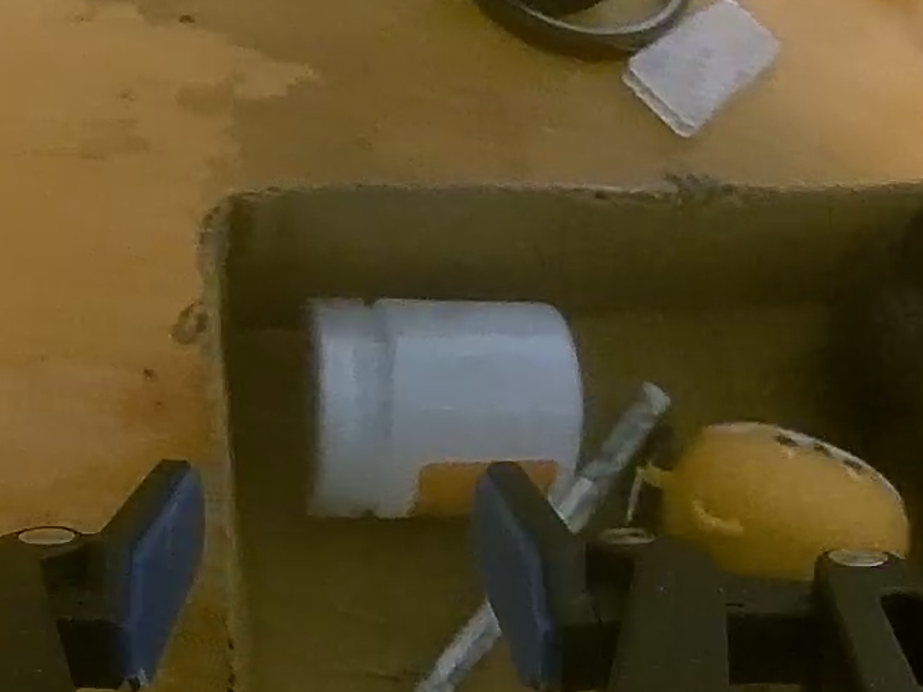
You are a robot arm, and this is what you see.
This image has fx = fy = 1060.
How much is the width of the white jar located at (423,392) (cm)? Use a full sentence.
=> The real-world width of the white jar located at (423,392) is close to 6.2 cm.
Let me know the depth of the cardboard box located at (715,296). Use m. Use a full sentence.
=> Looking through the camera, the cardboard box located at (715,296) is about 0.299 m away.
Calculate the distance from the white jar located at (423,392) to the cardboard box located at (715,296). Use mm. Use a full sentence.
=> The real-world distance between the white jar located at (423,392) and the cardboard box located at (715,296) is approximately 116 mm.
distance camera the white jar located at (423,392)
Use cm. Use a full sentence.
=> The camera is separated from the white jar located at (423,392) by 23.2 cm.
